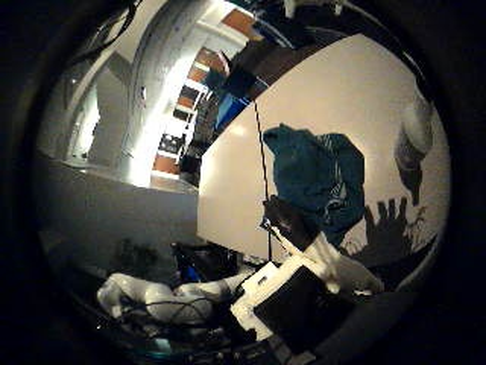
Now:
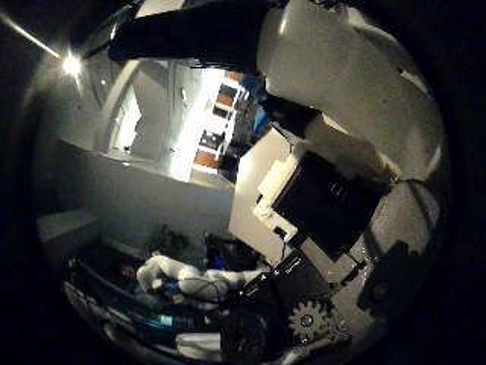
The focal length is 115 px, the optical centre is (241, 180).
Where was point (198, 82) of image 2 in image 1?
[160, 82]
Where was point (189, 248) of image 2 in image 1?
[157, 262]
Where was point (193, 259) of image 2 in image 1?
[163, 274]
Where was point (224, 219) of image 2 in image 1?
[190, 225]
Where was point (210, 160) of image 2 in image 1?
[170, 165]
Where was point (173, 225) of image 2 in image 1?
[138, 239]
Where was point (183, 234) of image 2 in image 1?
[148, 248]
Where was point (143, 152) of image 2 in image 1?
[100, 159]
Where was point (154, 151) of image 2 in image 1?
[111, 157]
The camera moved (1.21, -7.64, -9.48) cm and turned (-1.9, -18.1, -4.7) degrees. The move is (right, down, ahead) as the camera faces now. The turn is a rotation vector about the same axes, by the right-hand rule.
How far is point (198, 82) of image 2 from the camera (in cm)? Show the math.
Match in image 1: (160, 82)
Lens distortion: too large to triangulate
Depth by eye ~ 380.9 cm
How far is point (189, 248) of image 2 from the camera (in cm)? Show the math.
Match in image 1: (157, 262)
Lens distortion: too large to triangulate
Depth by eye ~ 207.1 cm
